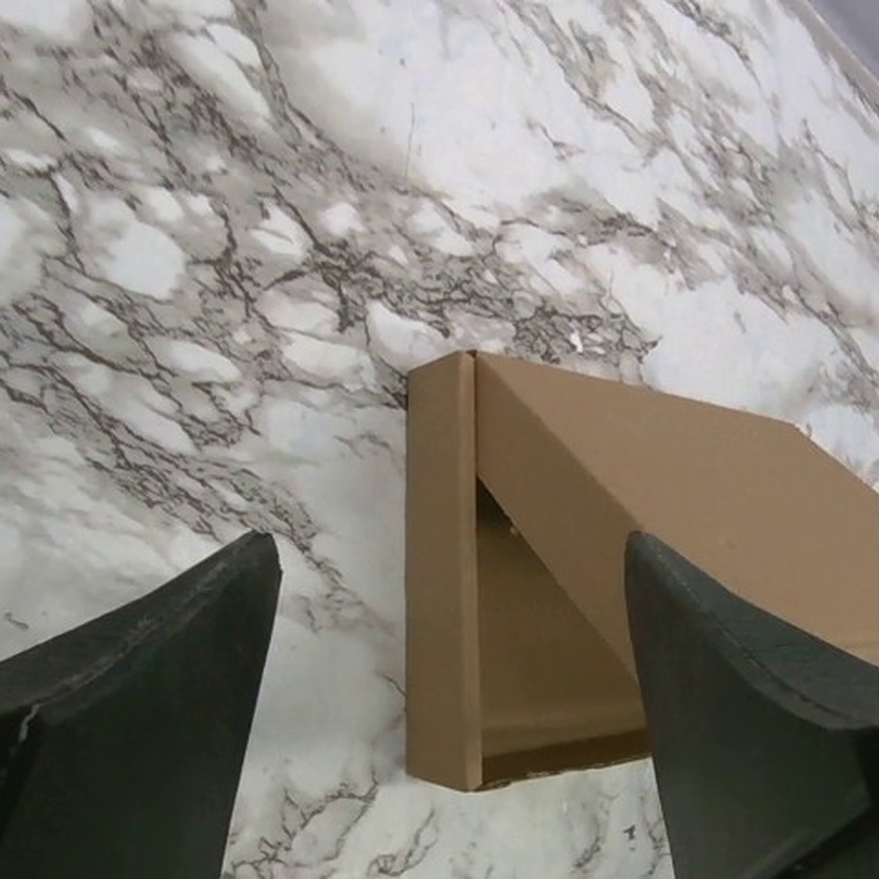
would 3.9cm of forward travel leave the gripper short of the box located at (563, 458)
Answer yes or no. Yes.
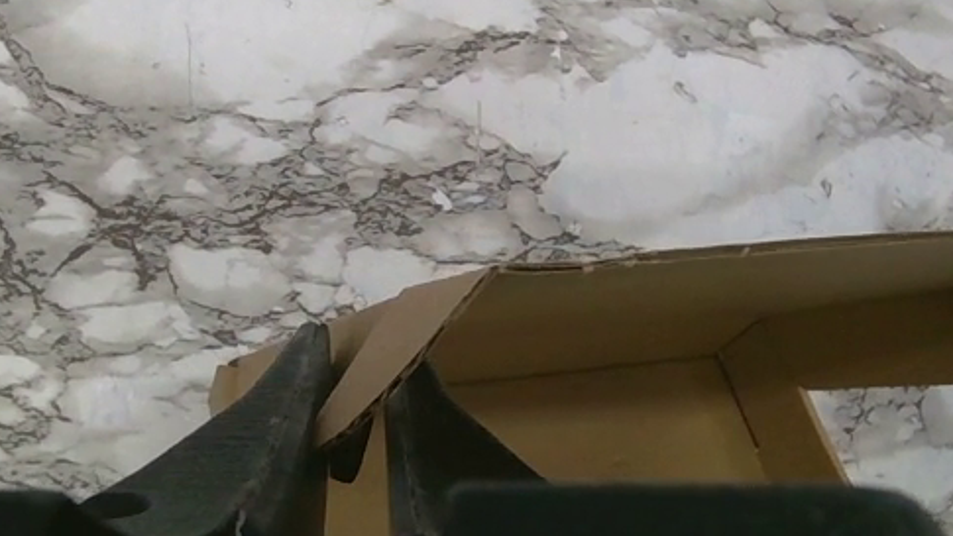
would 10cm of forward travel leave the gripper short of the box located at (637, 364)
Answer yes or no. No.
